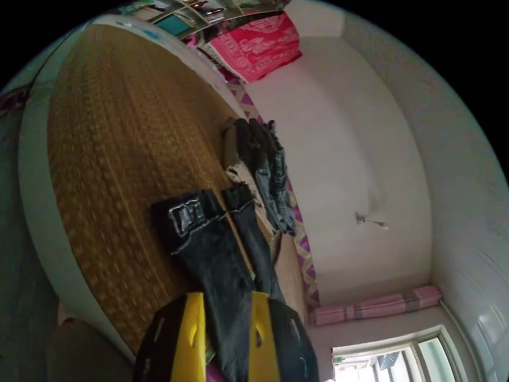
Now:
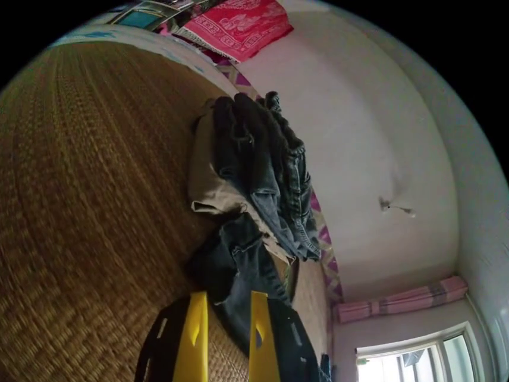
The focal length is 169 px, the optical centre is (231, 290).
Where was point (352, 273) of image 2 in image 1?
[329, 280]
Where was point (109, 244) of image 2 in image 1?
[199, 164]
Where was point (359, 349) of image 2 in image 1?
[335, 349]
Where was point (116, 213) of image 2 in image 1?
[200, 156]
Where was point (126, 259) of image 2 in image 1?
[204, 173]
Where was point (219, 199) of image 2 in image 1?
[240, 170]
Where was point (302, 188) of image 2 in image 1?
[283, 172]
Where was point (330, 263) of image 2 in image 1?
[308, 270]
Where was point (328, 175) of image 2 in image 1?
[311, 192]
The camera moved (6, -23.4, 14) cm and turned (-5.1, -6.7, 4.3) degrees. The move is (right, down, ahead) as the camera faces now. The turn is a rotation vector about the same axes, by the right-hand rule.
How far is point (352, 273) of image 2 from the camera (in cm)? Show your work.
In image 1: (329, 280)
Lens distortion: too large to triangulate
Depth ≈ 195.3 cm
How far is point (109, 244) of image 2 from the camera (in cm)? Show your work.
In image 1: (199, 164)
Lens distortion: too large to triangulate
Depth ≈ 12.9 cm
